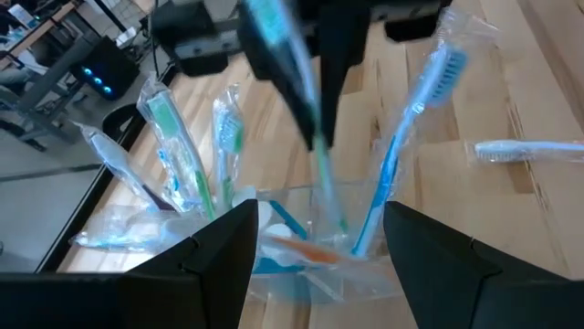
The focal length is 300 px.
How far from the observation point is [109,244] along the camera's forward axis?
411mm

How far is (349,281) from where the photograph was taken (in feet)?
0.827

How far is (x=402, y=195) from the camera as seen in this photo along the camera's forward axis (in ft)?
0.915

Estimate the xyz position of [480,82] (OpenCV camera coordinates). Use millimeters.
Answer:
(202, -91, 318)

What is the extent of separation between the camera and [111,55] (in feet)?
10.151

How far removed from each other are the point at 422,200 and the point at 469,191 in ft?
0.129

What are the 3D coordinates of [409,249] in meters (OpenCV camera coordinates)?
(0.034, 0.024, 0.086)

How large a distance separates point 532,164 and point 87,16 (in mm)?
4323

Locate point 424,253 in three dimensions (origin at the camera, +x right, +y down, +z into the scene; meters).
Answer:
(0.035, 0.023, 0.078)

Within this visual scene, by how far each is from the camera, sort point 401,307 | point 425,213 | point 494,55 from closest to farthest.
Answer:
point 401,307 < point 425,213 < point 494,55

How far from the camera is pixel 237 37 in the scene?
0.178 metres

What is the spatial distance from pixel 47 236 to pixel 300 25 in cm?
275.0

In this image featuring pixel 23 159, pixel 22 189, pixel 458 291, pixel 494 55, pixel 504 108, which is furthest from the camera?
pixel 23 159

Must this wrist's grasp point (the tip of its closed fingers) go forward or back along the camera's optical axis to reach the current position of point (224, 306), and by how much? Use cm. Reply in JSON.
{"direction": "back", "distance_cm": 3.7}

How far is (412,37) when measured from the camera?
21.0 cm

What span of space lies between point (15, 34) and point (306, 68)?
3958 mm

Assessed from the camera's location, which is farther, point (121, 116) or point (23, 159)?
point (23, 159)

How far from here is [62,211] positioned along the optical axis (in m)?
2.274

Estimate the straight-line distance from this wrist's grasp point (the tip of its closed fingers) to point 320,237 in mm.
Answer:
186

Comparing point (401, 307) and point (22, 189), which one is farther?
point (22, 189)

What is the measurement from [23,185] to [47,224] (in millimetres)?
965

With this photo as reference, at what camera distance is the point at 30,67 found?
291.7 centimetres

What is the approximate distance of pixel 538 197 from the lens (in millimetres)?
229

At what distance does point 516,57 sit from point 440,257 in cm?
35.0

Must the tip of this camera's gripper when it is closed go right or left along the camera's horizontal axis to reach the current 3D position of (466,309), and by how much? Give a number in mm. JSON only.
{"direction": "right", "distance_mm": 27}

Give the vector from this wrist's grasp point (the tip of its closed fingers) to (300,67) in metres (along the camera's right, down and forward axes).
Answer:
(-0.006, -0.075, 0.057)
